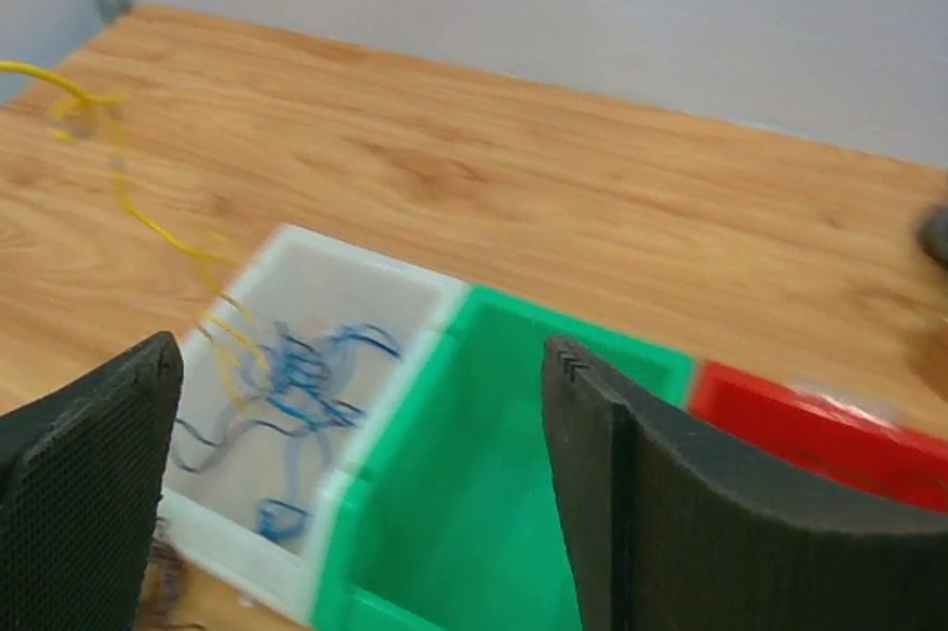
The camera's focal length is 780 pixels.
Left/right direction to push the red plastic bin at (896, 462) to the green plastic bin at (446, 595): left.
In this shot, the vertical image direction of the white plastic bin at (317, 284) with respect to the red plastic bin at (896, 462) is up.
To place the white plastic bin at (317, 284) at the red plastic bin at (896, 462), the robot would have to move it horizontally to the right in the image.
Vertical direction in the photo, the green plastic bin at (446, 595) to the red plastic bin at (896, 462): up.
